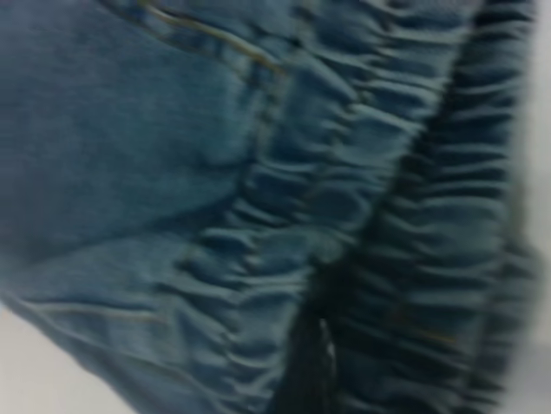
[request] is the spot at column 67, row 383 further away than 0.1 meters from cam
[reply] yes
